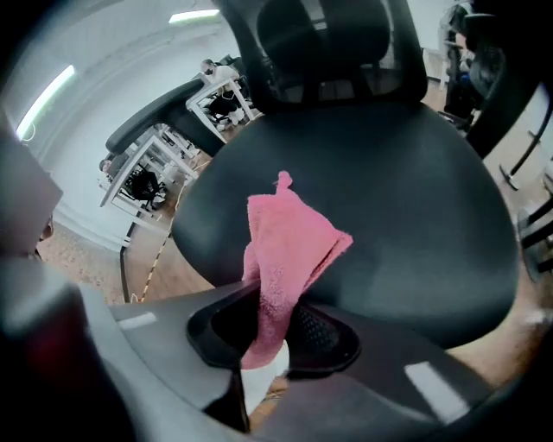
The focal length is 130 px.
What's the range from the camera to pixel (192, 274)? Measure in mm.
789 millimetres.
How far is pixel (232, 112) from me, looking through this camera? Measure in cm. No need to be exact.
171 centimetres.
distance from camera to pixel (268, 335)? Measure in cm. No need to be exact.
8 centimetres.
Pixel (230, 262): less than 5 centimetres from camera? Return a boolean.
False
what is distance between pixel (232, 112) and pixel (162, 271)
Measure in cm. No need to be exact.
238 centimetres.
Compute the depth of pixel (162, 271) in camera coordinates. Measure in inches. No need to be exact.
37 inches.
